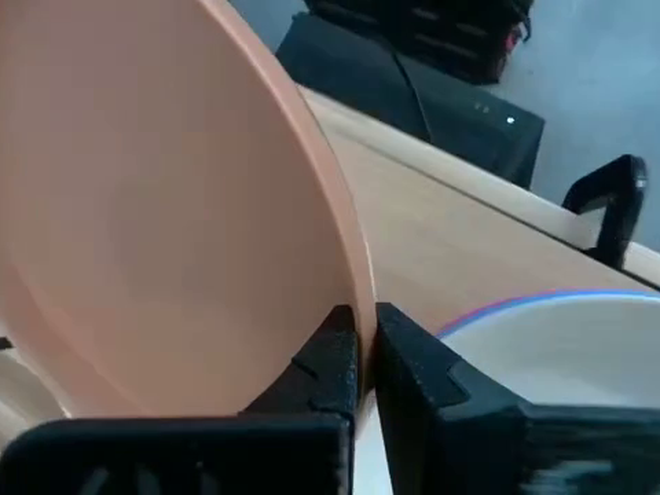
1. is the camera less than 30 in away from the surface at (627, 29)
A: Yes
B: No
B: No
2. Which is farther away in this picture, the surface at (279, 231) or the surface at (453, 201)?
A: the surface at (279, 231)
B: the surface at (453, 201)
B: the surface at (453, 201)
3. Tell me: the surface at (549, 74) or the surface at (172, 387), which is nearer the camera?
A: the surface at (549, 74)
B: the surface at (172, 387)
B: the surface at (172, 387)
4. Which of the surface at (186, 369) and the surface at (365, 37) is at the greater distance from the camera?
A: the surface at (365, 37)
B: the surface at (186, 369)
A: the surface at (365, 37)
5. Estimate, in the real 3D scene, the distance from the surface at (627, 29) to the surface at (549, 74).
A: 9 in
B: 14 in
A: 9 in
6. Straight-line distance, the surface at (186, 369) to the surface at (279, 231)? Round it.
3 in
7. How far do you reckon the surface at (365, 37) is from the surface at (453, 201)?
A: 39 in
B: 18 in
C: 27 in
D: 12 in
C: 27 in
